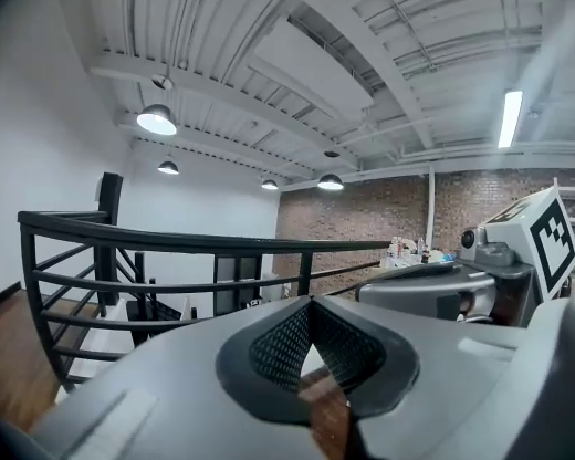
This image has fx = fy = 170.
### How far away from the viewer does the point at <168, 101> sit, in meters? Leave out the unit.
2.306

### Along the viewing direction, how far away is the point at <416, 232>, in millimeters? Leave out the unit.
2863

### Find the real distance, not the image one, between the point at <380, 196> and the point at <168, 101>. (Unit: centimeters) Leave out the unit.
498.9

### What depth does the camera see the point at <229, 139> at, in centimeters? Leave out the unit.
393.8

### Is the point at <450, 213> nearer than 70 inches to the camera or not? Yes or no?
no

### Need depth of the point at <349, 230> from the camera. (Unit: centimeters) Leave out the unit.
428.8

